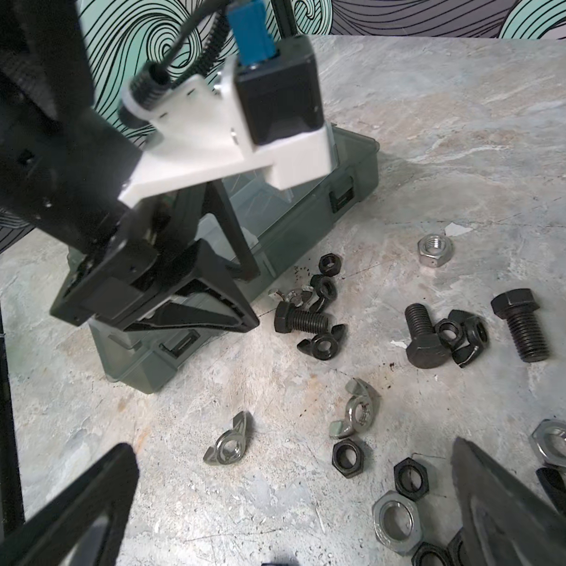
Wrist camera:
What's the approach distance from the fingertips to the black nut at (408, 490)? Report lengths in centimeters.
Around 5 centimeters to go.

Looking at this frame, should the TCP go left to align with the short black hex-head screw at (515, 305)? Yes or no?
no

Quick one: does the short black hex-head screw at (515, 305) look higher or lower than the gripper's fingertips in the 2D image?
In the 2D image, the short black hex-head screw at (515, 305) appears higher than the gripper's fingertips.

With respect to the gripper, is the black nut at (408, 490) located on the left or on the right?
Right, no doubt.

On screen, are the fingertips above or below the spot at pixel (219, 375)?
In the shot, the fingertips are below the spot at pixel (219, 375).

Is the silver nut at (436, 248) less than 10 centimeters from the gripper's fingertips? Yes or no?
no

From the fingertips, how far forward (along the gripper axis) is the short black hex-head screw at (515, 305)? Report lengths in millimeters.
That'd be 109 millimeters.

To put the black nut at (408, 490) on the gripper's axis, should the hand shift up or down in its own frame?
It's down in the gripper's frame.

